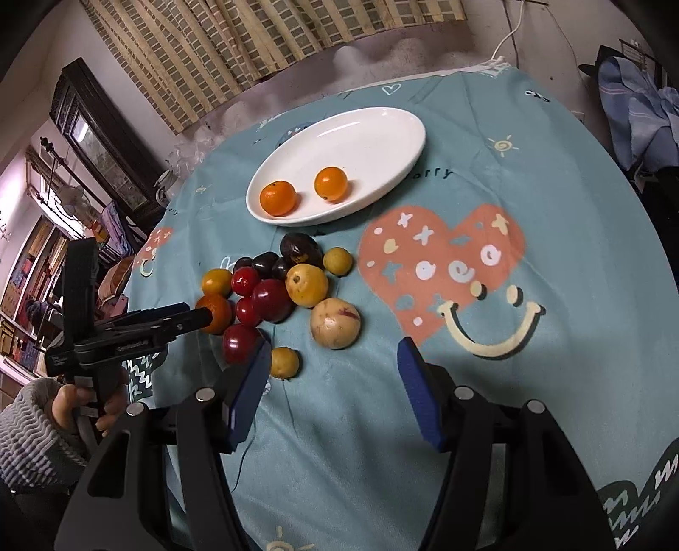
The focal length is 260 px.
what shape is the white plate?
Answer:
the white plate is oval.
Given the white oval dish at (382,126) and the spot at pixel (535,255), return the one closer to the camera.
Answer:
The spot at pixel (535,255).
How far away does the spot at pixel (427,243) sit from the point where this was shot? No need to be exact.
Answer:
214 millimetres.
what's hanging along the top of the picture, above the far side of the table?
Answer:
a patterned curtain
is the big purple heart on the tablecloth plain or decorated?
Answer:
it's orange, and it's decorated
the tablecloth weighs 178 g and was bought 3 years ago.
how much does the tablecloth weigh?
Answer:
the tablecloth weighs 178 g.
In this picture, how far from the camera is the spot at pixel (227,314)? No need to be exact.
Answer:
255 millimetres.
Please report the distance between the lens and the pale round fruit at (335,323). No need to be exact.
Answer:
188 millimetres.
